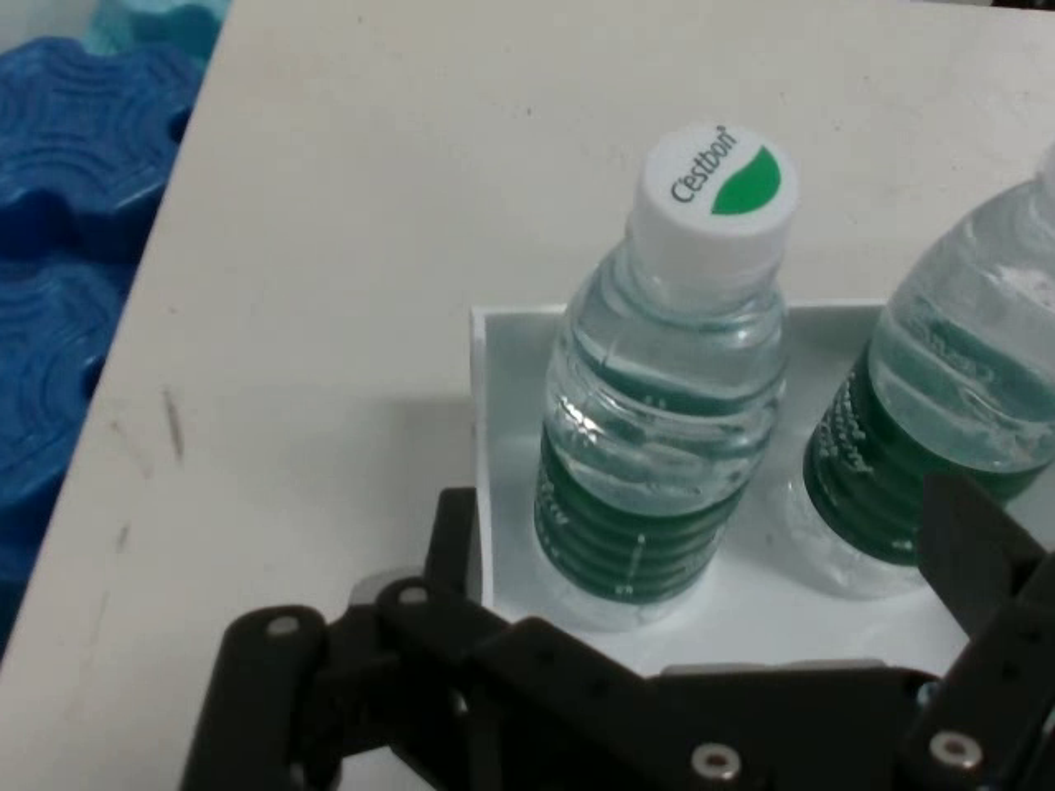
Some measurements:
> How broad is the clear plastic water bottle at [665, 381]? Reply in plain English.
Somewhere near 2.1 inches.
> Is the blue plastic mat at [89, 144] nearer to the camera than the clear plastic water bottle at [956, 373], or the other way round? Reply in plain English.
The clear plastic water bottle is closer to the camera.
